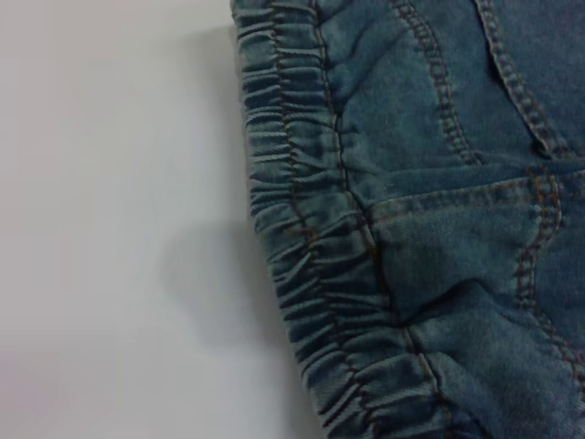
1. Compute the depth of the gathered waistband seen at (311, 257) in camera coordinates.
9.2 inches
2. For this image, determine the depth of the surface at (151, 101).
10.9 inches
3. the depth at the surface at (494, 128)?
10.7 inches
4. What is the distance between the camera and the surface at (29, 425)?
8.4 inches
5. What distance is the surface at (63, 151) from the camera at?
10.4 inches
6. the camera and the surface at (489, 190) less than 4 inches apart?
no
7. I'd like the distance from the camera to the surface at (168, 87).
11.1 inches
